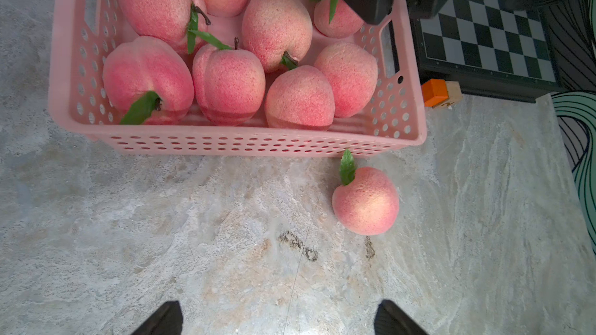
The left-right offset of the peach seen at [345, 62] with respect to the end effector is 0.076 metres to the right.
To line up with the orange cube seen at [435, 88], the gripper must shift right.
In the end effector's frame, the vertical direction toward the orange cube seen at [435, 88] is up.
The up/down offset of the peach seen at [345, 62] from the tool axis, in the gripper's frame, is 0.090 metres up.
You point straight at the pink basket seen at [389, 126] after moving 0.144 metres to the right and 0.023 metres up.
